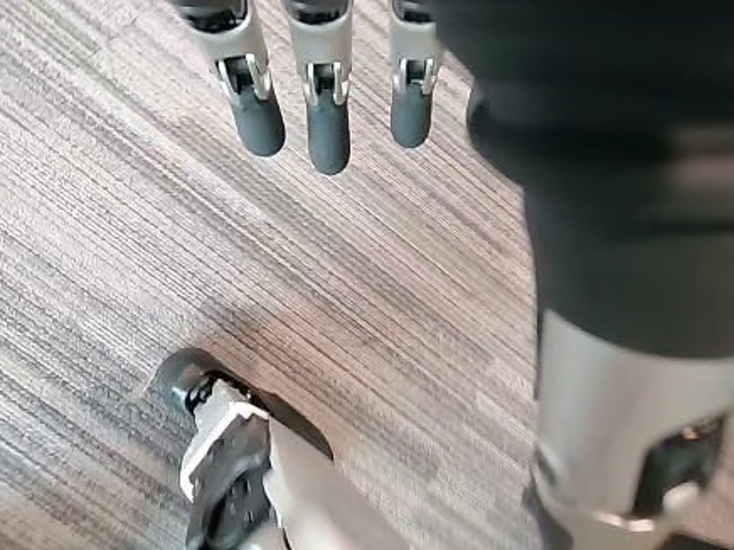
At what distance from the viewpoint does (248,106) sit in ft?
0.479

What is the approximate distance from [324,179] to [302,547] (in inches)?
16.25

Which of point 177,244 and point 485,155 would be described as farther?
point 177,244

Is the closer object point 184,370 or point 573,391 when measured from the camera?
point 573,391

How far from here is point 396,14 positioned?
0.437 feet

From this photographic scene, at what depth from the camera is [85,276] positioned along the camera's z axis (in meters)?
0.479

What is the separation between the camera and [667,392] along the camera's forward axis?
0.222 ft

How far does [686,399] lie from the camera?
0.067 m

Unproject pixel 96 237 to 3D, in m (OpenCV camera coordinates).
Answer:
(-0.265, -0.037, 0.486)

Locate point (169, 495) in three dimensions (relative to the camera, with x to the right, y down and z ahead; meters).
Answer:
(-0.183, 0.203, 0.477)

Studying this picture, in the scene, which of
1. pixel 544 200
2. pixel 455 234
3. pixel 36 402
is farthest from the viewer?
pixel 455 234

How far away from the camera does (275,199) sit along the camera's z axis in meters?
0.542

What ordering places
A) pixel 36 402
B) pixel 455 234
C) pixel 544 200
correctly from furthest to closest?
pixel 455 234 > pixel 36 402 > pixel 544 200

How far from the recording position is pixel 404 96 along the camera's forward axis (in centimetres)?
16.7

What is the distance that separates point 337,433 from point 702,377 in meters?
0.487

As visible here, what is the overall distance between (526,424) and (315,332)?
26.3 centimetres

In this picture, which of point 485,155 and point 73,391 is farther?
point 73,391

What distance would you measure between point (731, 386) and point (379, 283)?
0.497 metres

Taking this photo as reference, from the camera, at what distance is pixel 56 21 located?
0.500 meters

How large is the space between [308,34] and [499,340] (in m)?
0.527

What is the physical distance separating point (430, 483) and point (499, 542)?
10.0 cm

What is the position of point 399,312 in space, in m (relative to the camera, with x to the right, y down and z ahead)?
(0.036, 0.040, 0.565)

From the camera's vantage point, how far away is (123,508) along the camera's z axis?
465 mm
